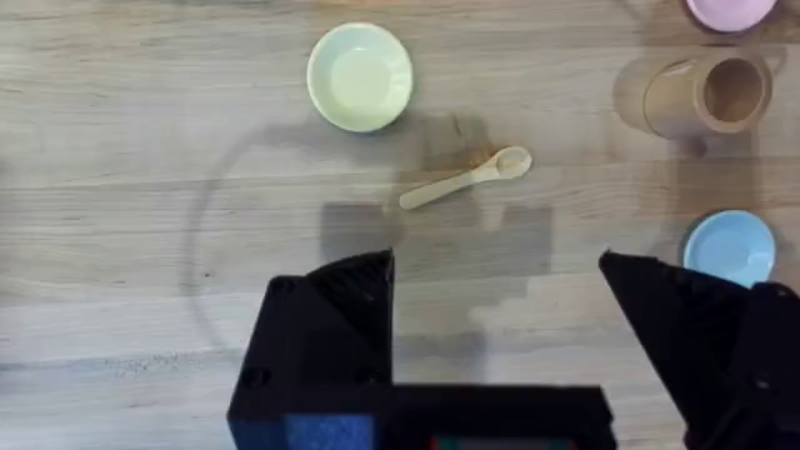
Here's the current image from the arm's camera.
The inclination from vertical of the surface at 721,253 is 88 degrees.
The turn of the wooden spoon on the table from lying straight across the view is 16 degrees.
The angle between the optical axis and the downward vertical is 7 degrees.
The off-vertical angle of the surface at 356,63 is 88 degrees.
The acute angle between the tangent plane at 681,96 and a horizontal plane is 89 degrees.
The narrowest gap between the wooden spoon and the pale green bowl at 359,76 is 0.05 meters.
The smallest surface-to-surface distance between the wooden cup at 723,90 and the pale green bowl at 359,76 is 0.19 meters.
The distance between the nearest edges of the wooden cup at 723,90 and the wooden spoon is 0.10 meters.
